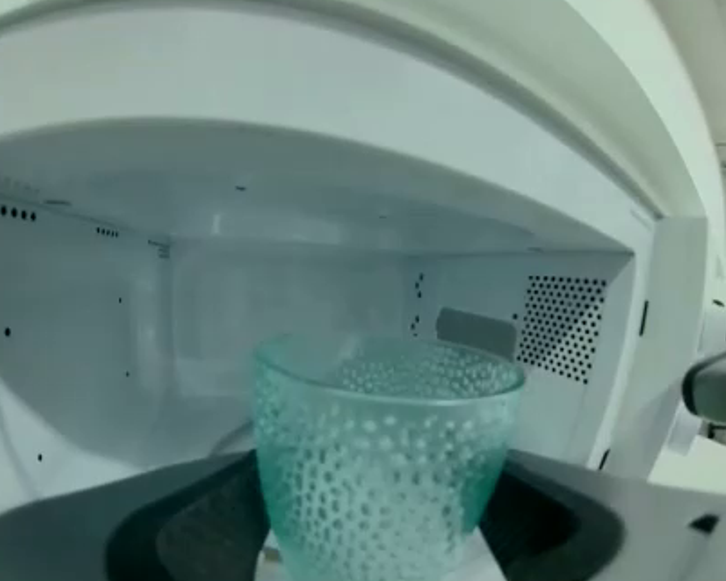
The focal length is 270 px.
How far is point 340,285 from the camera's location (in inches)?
13.05

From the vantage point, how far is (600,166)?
0.088 metres

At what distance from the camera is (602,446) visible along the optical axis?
0.385 feet

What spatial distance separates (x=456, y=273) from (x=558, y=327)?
124 millimetres

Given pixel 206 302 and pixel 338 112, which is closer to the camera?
pixel 338 112

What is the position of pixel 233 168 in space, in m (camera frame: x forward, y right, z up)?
(0.074, -0.038, 0.036)

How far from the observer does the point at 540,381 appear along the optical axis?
162 mm

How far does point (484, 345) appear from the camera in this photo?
218 mm

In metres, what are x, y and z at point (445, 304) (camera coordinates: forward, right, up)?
(0.277, 0.086, -0.014)

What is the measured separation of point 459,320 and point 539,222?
0.544 feet

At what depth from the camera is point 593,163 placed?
86 mm

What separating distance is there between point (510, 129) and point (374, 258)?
274 mm

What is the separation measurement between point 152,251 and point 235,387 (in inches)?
6.87

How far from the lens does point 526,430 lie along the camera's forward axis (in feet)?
0.547

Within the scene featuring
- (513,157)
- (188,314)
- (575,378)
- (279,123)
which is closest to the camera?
(279,123)

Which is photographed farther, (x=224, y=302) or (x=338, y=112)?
(x=224, y=302)

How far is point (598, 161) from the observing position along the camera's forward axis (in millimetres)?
88
